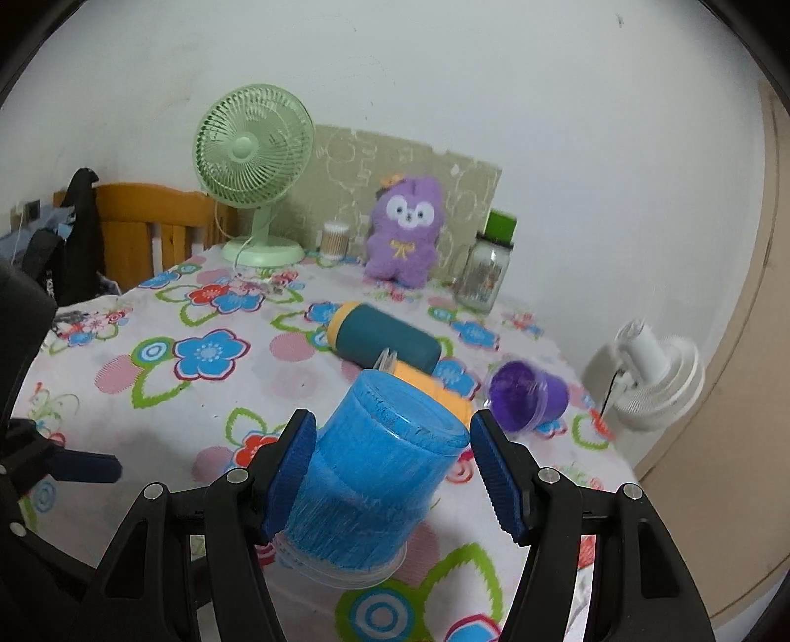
Query: If you set aside whichever of the purple plush and the purple cup is farther from the camera, is the purple plush what remains?
Result: no
Query: Which vertical line of a 3x3 composition grid lies closer to the purple cup: right or left?
Result: right
Query: Suppose a depth sensor's output is colored so far things are bright and near things are dark. Which of the purple plush or the purple cup shows up brighter?
Result: the purple plush
Query: If someone viewed this photo upside down, would the purple cup look higher than the purple plush to them?
Result: yes
Query: If this photo were flipped horizontally, which side would the purple cup be on, left or right?
Result: left
